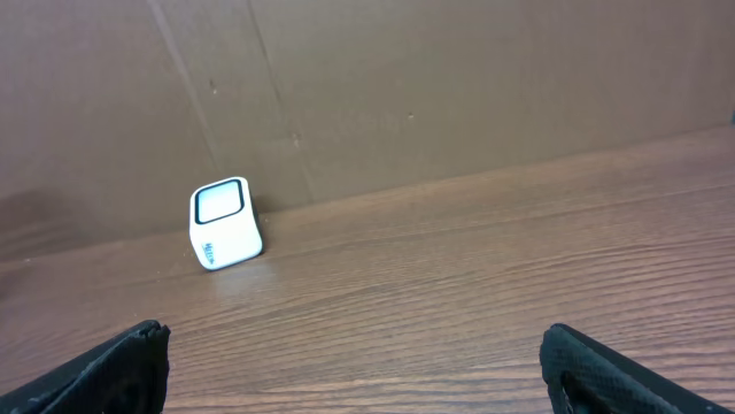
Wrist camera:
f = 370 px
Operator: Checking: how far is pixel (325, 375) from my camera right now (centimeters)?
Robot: About 31.8 cm.
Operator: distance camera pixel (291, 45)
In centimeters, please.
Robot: About 54.7 cm.
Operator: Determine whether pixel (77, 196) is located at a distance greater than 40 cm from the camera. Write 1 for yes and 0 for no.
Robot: 1
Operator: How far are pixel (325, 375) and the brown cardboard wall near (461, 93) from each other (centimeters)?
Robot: About 43.5 cm.
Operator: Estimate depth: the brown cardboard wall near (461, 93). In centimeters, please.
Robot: About 56.0 cm.
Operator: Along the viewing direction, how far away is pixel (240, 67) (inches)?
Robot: About 22.3 in.
